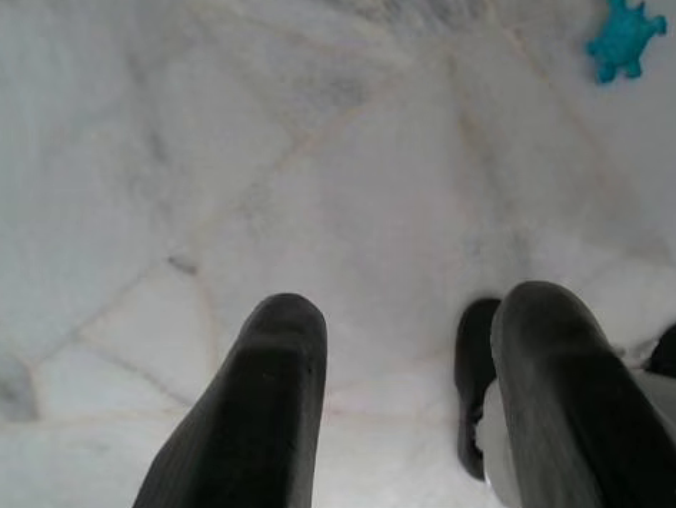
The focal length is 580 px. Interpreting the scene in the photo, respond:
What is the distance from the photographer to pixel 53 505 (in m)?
0.668

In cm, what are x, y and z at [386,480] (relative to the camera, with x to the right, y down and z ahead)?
(5.4, 25.2, 63.9)

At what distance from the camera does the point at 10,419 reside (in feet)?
2.190

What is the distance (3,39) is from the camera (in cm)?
66.1

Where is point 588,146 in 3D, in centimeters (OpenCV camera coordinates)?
(27.2, -11.6, 63.0)

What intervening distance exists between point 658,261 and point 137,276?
0.573m

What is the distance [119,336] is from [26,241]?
146 millimetres

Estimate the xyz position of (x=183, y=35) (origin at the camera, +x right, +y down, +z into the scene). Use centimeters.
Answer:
(-16.4, -23.3, 65.1)

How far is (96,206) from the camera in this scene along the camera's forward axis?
659mm

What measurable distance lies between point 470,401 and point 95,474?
42.9 cm

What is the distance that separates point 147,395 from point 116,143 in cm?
27.7

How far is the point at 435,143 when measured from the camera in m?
0.636

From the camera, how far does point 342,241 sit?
2.106ft

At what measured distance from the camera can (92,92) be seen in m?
0.658

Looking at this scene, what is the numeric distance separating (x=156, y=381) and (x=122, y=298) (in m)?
0.099

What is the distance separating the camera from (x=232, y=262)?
649 millimetres

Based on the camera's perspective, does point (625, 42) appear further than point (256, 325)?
Yes

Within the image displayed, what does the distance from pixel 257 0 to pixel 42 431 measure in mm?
529

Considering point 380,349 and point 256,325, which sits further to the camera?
point 380,349

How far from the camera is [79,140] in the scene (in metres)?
0.660
